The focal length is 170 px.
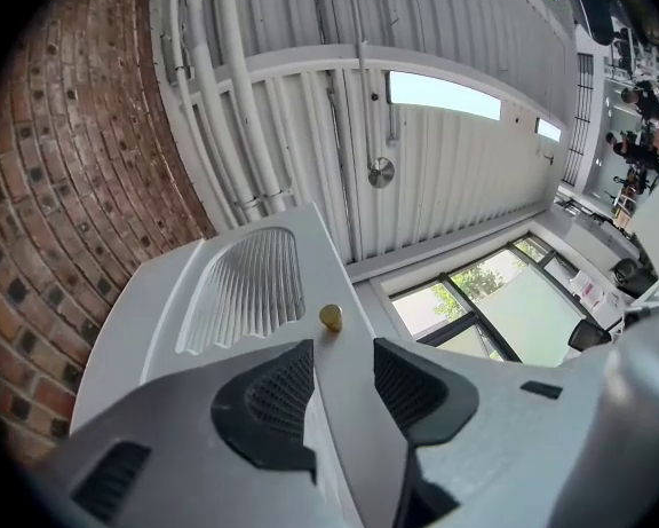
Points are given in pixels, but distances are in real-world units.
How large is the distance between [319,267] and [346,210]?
58.12 inches

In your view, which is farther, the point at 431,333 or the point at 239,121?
the point at 431,333

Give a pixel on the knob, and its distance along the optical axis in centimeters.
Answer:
(332, 317), 14.8 centimeters

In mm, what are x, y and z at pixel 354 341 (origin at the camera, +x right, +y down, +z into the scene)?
(21, 69, 145)

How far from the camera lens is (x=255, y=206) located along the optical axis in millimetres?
965

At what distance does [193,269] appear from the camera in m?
0.305

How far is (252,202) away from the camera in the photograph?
0.929m

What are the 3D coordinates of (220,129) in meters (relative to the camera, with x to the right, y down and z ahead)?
(-0.548, -0.640, 0.639)

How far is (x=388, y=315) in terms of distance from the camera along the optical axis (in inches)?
61.62

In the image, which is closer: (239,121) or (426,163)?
(239,121)

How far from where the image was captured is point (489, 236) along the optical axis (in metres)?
2.011

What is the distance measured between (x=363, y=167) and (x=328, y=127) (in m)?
0.433

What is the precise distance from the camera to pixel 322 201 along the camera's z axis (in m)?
1.457

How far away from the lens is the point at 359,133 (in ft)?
3.689

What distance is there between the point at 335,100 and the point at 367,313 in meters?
1.830

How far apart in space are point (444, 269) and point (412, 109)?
191.4 centimetres

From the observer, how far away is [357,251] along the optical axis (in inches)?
74.62

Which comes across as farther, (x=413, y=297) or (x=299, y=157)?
(x=413, y=297)
